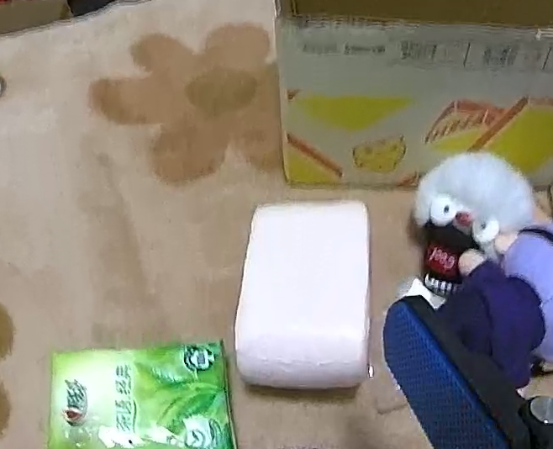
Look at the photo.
How much more distant than the green tissue pack at (141, 408) is the spot at pixel (158, 328)? No need to be exact. Reply in plain English.
About 5 cm further away.
Guess how far the white-haired purple doll at (515, 269) is from the lens. No need to be exact. Reply in plain English.
I'd say 21 cm.
What's the as-the-crow-flies distance from the open cardboard box at (490, 76) to the pink roll cushion at (305, 294)? No need to be exact. Reply in plain English.
Straight line: 13 cm.
How do the spot at pixel (299, 186) and the spot at pixel (414, 109) compare, which is closer to the camera? Reply in plain English.
The spot at pixel (414, 109) is the nearer one.
what is distance of the pink roll cushion at (305, 294) to the camera
No need to be exact. Reply in plain English.
Roughly 20 cm from the viewpoint.
